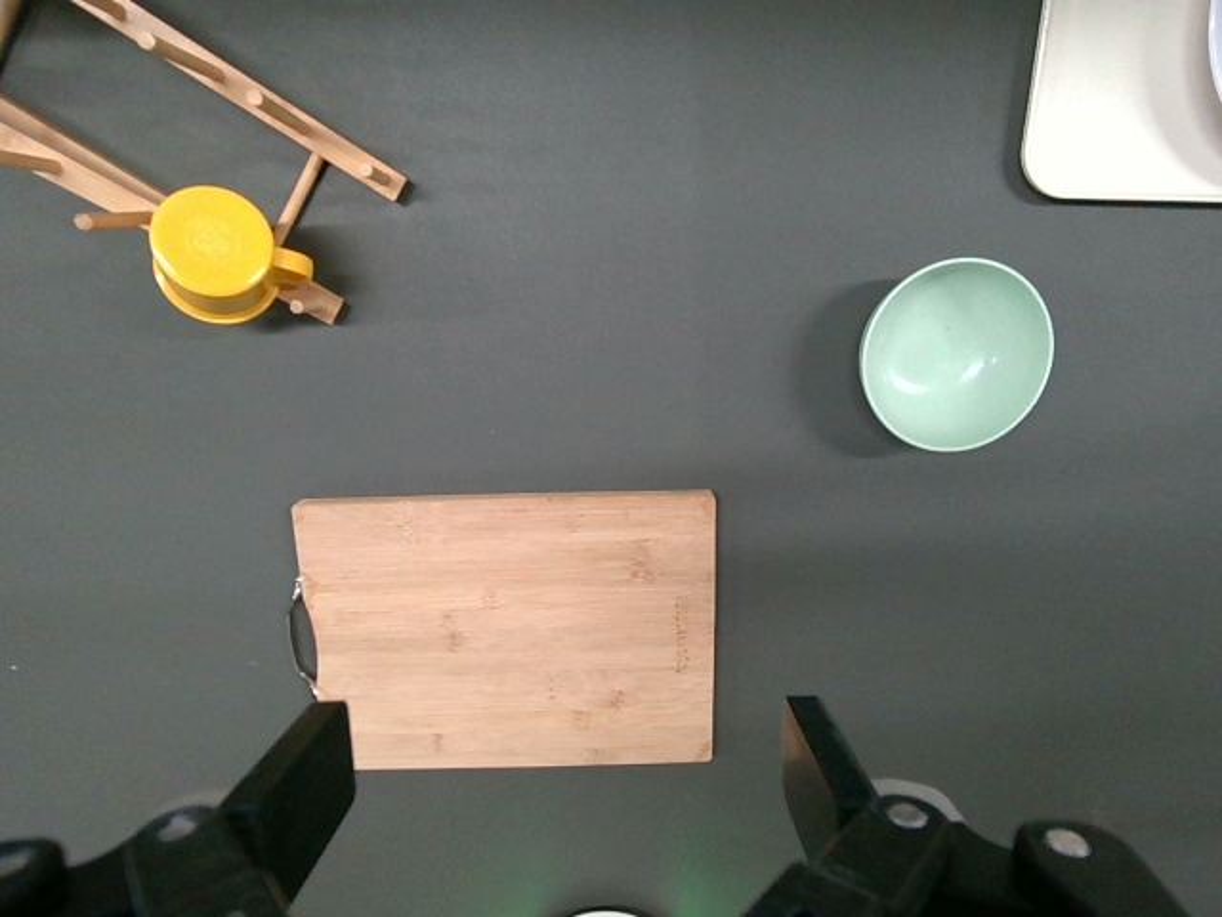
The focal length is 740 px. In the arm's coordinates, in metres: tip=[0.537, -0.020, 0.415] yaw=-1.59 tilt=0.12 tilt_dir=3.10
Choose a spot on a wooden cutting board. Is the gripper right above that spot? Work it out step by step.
Wooden cutting board: at (506, 629)
Going straight down, the gripper lands at: (604, 432)
Error right in the image ≈ -0.083 m
Error up in the image ≈ -0.159 m
Image right, in the arm's axes = (cos(yaw), sin(yaw)) = (cos(-1.59), sin(-1.59)) = (-0.019, -1.000)
Image up, in the arm's axes = (-sin(yaw), cos(yaw)) = (1.000, -0.019)
Move = error right × image right + error up × image up = -0.083 × (-0.019, -1.000) + (-0.159) × (1.000, -0.019) = (-0.157, 0.086) m
New position = tip + move = (0.537, -0.020) + (-0.157, 0.086) = (0.380, 0.066) m
Length of the move = √((-0.157)² + 0.086²) = 0.179 m
Lined up (within 0.02 m)? 0.179 ≥ 0.02, so no
